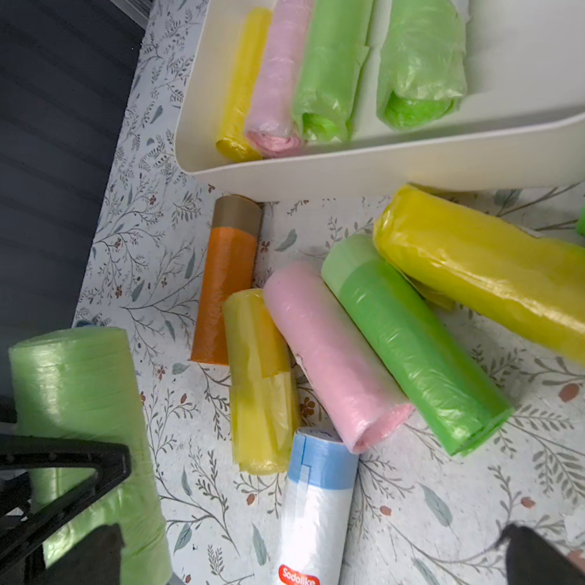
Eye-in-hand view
<question>Tell me which way, left or right, the TCP should go for the pink roll located at [358, 393].</question>
<answer>Right.</answer>
<question>If the end effector travels 4.2 centimetres straight along where it's pointed, does it stop short of the bright green roll located at [462, 404]? Reply YES or NO.</question>
<answer>YES.</answer>
<question>Is the bright green roll located at [462, 404] left or right of the gripper, and by how much (centimetres)?</question>
<answer>7.5 centimetres to the right.</answer>
